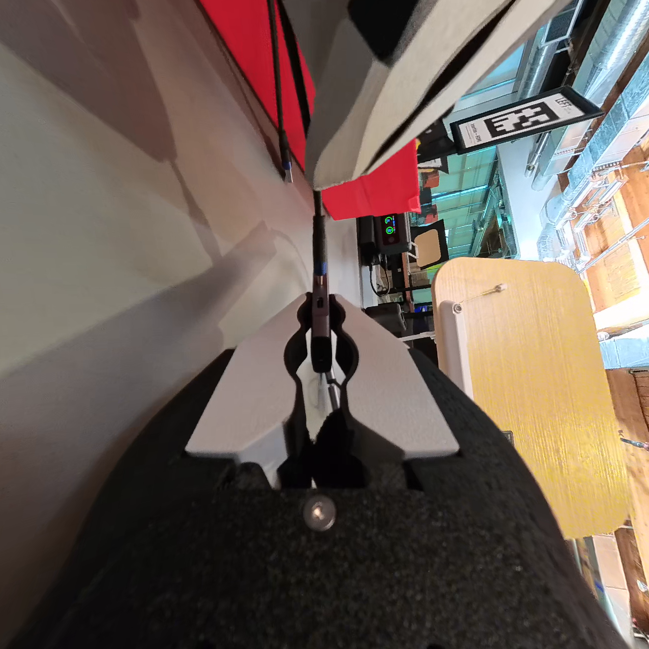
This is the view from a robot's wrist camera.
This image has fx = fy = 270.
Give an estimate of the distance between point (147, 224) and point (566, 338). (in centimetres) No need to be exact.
47 cm

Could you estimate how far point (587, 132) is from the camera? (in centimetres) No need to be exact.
371 cm

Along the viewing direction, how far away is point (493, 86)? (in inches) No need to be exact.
196 in

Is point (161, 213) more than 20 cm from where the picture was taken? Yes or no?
no

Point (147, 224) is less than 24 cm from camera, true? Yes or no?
yes

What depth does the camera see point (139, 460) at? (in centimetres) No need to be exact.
6 cm

